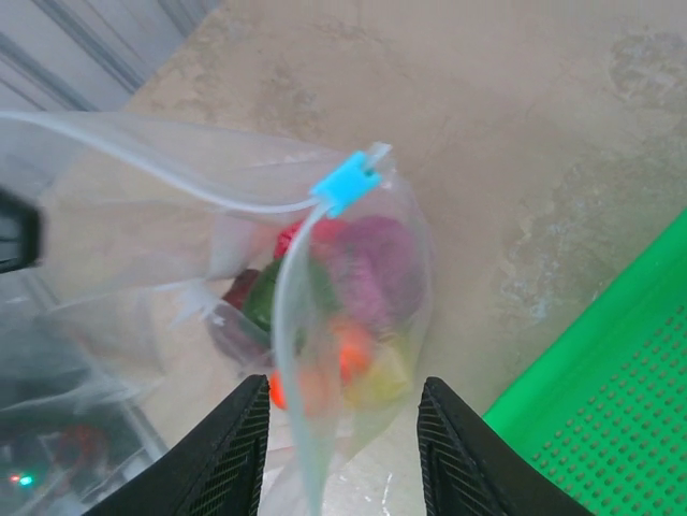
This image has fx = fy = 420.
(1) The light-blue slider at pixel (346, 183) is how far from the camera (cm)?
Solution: 8.7 centimeters or so.
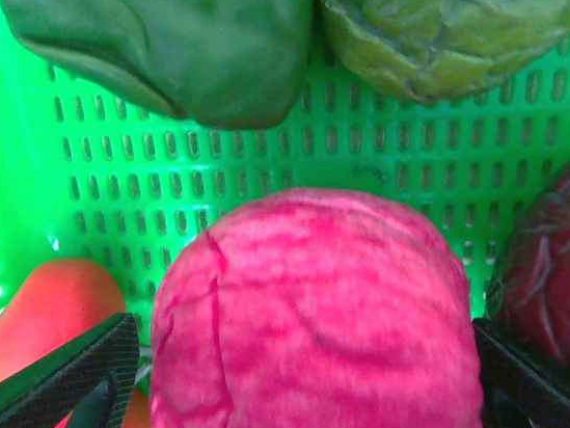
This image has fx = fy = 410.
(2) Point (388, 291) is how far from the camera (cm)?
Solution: 7.1 centimeters or so.
